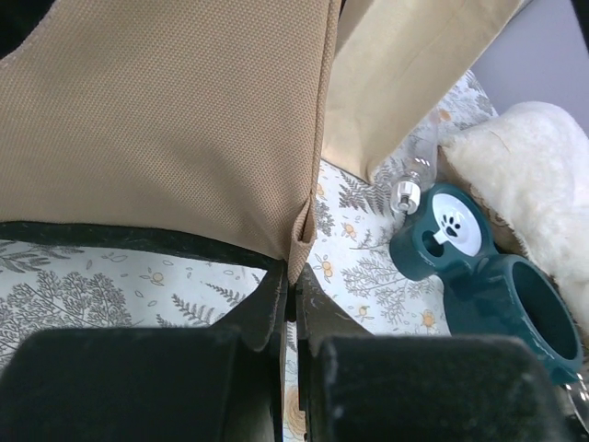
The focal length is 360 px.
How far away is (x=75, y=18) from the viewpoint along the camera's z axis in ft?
0.338

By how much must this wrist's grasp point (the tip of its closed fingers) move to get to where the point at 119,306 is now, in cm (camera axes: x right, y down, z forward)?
(-12.7, 4.0, 11.1)

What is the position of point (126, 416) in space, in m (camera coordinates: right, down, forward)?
(-0.014, 0.016, 0.029)

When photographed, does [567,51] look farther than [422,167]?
Yes

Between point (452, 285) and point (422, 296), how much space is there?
0.046m

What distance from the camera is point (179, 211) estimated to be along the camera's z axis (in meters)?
0.141

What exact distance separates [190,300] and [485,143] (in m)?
0.412

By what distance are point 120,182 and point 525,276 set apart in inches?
18.48

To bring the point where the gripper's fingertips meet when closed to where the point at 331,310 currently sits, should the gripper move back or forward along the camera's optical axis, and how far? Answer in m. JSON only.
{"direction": "back", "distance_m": 0.056}

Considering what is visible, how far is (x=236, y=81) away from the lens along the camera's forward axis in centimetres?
11.3

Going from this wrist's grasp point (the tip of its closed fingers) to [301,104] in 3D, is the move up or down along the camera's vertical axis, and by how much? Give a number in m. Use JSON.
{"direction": "up", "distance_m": 0.059}

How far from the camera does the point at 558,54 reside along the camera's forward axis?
2.363ft

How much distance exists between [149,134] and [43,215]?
69 mm

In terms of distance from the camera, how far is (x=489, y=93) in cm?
83.6

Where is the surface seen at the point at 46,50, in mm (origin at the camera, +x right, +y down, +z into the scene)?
(-75, -52, 107)

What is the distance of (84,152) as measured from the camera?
12.5cm

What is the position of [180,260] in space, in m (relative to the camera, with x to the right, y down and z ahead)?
(-0.096, 0.030, 0.298)

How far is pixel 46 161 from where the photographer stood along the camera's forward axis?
5.01 inches

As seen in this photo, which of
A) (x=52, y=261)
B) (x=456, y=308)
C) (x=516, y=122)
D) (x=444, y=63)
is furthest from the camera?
(x=516, y=122)

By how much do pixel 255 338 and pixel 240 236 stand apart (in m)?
0.076

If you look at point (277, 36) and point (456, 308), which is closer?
point (277, 36)

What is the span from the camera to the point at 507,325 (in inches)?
14.67

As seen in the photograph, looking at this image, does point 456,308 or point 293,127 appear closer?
point 293,127

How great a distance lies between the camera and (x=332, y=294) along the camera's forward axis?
35.4 centimetres

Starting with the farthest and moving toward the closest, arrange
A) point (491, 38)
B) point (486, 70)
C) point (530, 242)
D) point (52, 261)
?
point (486, 70) → point (530, 242) → point (491, 38) → point (52, 261)

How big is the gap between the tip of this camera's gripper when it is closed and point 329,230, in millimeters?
244

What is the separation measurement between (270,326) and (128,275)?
0.745 feet
